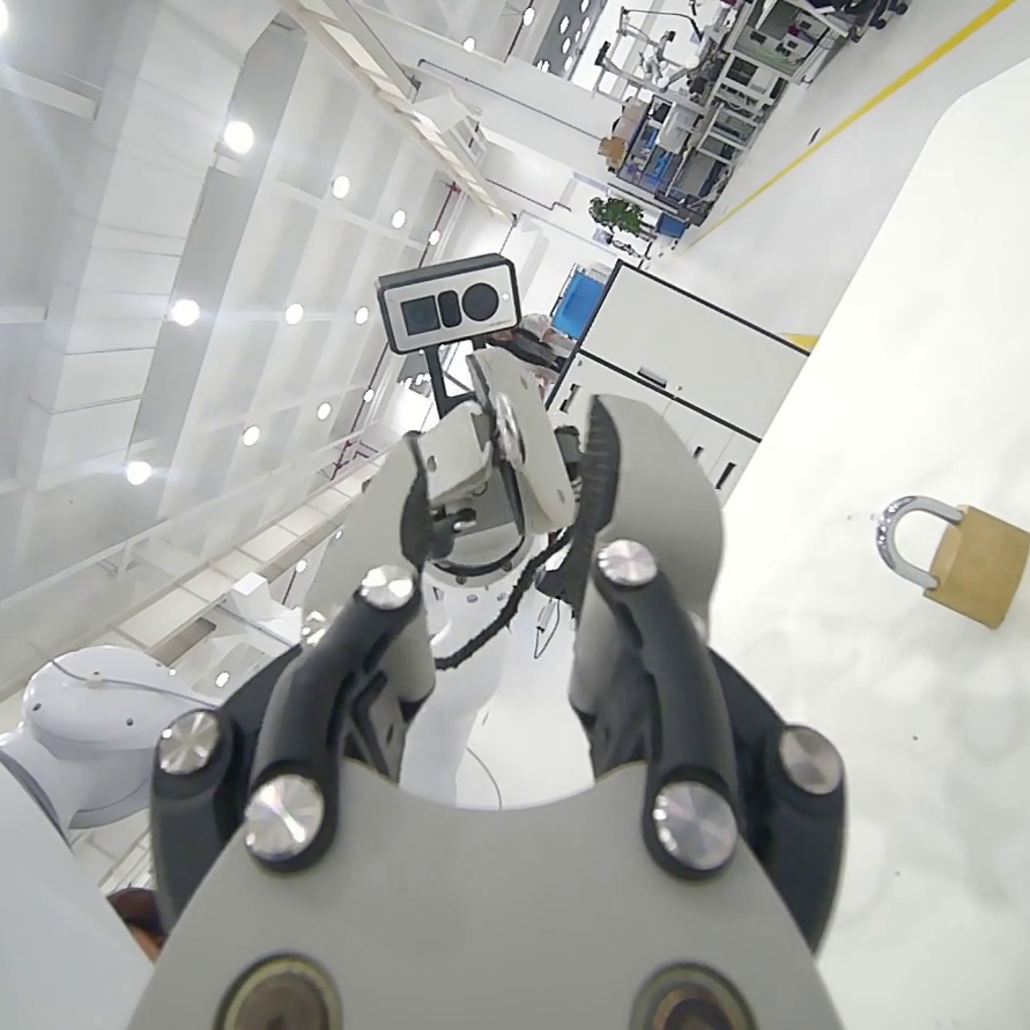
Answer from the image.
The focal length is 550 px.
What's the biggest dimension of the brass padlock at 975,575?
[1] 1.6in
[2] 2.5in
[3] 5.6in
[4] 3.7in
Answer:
[2]
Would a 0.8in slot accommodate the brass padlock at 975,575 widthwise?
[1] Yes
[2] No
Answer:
[2]
